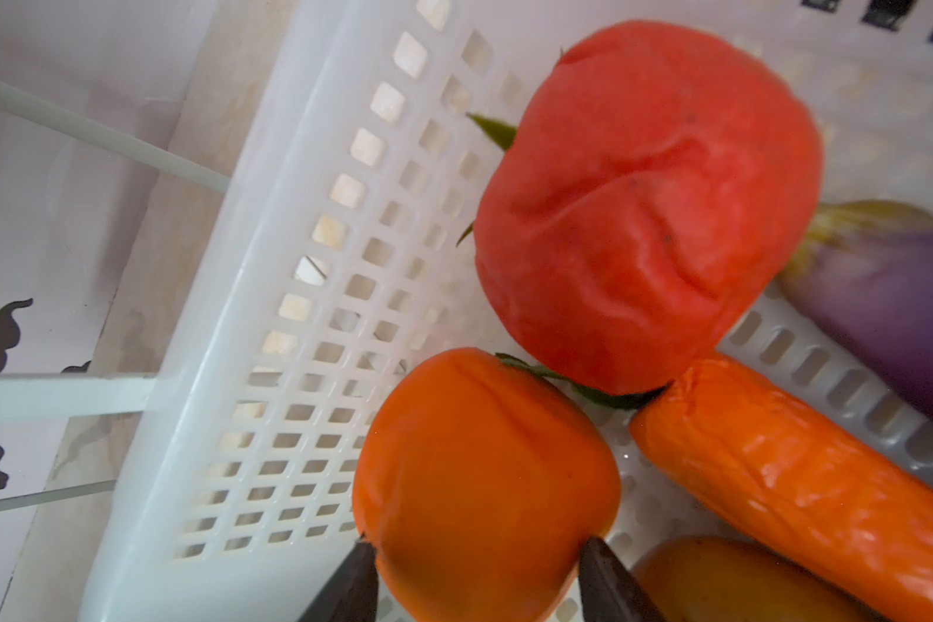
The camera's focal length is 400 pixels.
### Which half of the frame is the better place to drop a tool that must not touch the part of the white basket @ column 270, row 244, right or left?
Right

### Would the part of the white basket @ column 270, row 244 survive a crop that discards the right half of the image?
Yes

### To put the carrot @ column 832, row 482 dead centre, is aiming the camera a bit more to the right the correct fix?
Yes

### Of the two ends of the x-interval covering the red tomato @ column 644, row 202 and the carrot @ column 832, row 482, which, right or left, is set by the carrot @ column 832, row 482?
Right

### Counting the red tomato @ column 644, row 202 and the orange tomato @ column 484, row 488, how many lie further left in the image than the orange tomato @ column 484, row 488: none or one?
None

